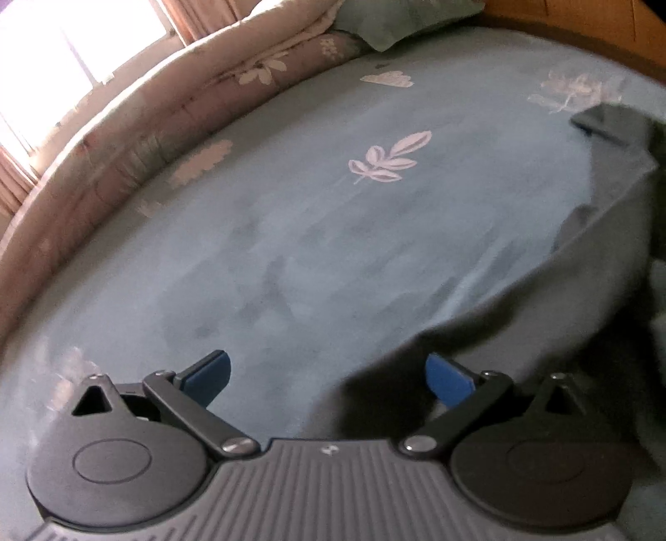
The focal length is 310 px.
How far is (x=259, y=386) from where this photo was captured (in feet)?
0.746

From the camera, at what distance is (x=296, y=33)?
1.957 ft

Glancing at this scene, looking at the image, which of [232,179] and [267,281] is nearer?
[267,281]

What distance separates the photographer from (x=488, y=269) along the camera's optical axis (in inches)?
8.65

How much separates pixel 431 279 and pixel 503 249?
2.66 inches

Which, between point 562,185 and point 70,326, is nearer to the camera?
point 562,185

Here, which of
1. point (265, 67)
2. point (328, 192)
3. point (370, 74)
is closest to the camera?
point (328, 192)

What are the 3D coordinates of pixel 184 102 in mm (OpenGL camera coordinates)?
(-331, 407, -571)

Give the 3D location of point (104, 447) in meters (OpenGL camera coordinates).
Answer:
(-0.050, -0.037, -0.048)

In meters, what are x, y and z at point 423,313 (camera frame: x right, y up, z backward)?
(0.069, -0.024, -0.220)

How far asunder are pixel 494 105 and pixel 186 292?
471 mm

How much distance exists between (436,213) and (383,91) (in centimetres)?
32.3

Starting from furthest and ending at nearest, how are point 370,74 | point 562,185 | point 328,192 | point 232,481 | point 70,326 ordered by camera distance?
point 370,74 → point 70,326 → point 328,192 → point 562,185 → point 232,481

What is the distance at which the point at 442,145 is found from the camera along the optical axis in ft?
1.057

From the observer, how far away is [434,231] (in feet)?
0.850

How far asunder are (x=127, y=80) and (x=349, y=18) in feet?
5.692

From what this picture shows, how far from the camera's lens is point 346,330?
9.23 inches

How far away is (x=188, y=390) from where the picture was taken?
0.335 feet

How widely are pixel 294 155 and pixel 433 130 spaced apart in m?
0.195

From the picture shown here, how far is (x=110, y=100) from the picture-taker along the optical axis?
1406 mm

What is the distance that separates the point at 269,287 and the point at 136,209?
44.4 centimetres

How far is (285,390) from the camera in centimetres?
21.9

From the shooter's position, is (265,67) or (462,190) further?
(265,67)
